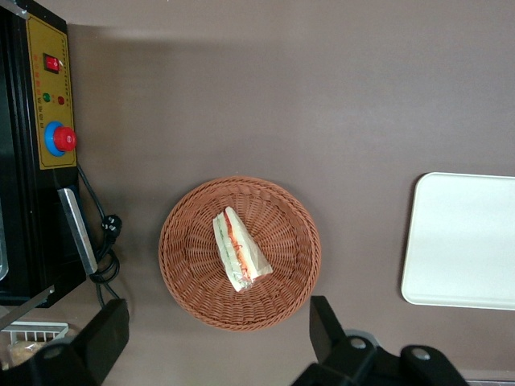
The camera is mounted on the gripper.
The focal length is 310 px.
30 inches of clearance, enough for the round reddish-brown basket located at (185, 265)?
yep
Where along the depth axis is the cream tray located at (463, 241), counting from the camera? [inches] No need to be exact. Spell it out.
twenty-four inches
